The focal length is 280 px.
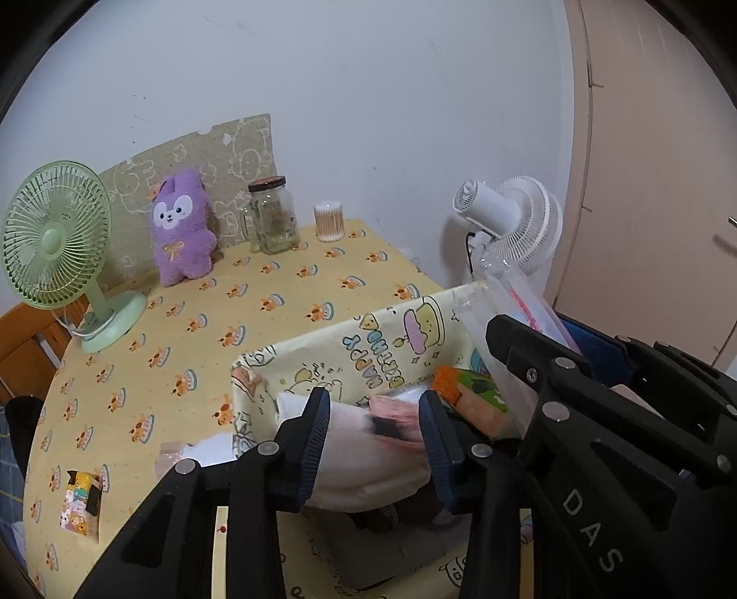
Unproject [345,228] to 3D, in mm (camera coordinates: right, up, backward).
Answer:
(-56, 202, -589)

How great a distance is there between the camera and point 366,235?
0.552 meters

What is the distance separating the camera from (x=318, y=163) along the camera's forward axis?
1.817 ft

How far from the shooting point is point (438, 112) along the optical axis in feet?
1.855

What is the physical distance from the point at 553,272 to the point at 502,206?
69.6cm

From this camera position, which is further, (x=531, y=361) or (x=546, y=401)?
(x=531, y=361)

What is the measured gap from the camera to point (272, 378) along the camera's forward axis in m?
0.170

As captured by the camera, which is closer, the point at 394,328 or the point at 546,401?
the point at 546,401

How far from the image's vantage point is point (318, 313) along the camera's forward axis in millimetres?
356

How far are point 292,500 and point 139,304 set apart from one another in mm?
541

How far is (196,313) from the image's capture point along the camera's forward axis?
376 millimetres

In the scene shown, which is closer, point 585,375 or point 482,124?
point 585,375

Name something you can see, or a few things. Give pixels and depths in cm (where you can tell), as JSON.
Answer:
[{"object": "green desk fan", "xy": [60, 244]}, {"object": "white soft pack", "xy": [369, 470]}, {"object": "small printed pack", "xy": [81, 502]}, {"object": "purple plush rabbit", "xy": [182, 230], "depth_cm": 41.9}, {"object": "glass jar", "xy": [272, 216]}, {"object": "yellow cartoon-print fabric box", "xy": [369, 341], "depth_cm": 18.7}]

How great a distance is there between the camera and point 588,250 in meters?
0.849

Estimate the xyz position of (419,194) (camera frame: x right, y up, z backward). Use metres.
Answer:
(0.126, 0.340, -0.691)

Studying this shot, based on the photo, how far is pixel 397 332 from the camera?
0.195 m

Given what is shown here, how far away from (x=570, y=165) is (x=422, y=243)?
73.5 centimetres

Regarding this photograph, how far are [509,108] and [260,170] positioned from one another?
0.739 m
